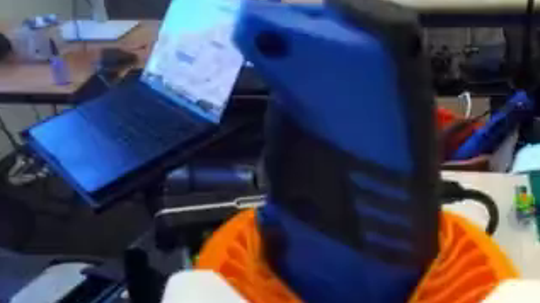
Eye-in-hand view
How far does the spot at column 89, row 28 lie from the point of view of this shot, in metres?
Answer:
approximately 2.014 m
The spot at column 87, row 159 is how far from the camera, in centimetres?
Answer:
approximately 104.4 cm
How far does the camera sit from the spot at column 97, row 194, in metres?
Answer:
approximately 0.959 m
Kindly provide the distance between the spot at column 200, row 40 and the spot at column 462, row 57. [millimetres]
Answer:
approximately 2133 mm
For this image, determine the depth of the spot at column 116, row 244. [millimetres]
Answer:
approximately 2341 mm
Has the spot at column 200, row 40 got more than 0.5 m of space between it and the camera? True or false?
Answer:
true
